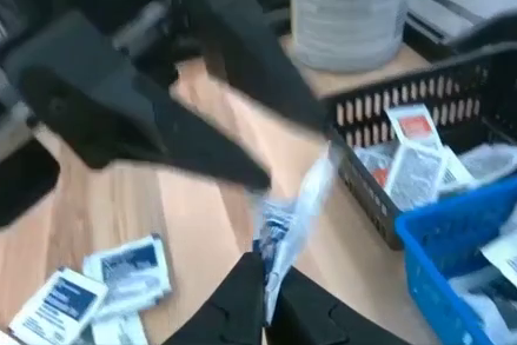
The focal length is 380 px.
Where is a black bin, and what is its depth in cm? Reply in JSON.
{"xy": [503, 95], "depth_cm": 27.5}
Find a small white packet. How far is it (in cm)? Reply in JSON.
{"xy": [51, 320], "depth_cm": 23.4}
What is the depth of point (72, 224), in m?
0.29
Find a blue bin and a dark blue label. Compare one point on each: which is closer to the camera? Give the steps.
Blue bin: pixel (445, 231), depth ≈ 19.0 cm
Dark blue label: pixel (68, 299), depth ≈ 24.2 cm
Depths: 19.0 < 24.2
Closer to the camera: blue bin
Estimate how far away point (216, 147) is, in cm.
12.3
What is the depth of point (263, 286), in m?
0.08
